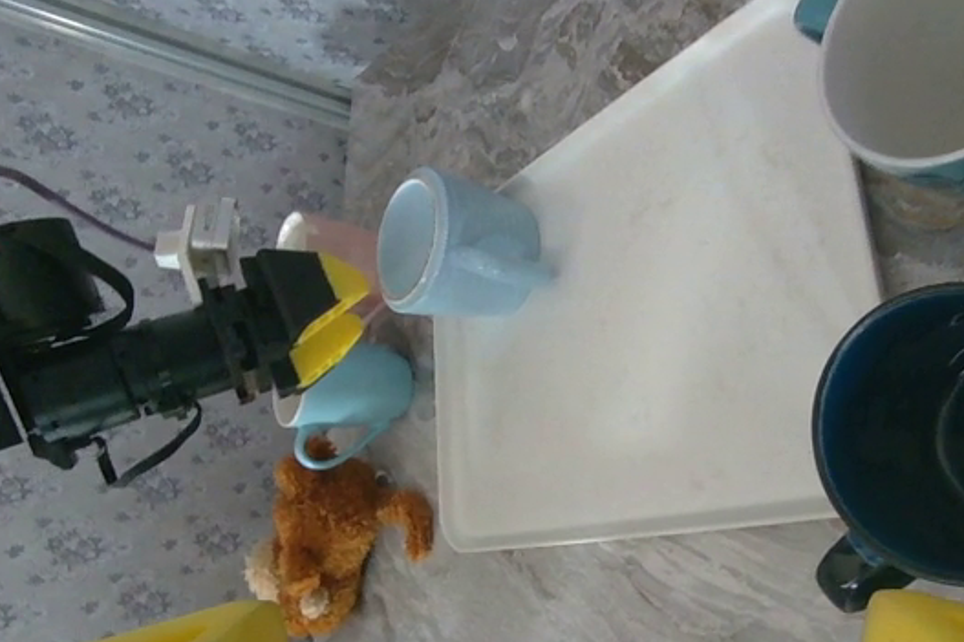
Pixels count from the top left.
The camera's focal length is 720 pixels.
Which horizontal direction in the frame should the gripper slide to get away from the navy mug at (959, 441)? Answer in JSON.
=> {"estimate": "left"}
Would the fingertips undershoot the navy mug at (959, 441) if the gripper advanced 8 cm? Answer in JSON.
=> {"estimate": true}
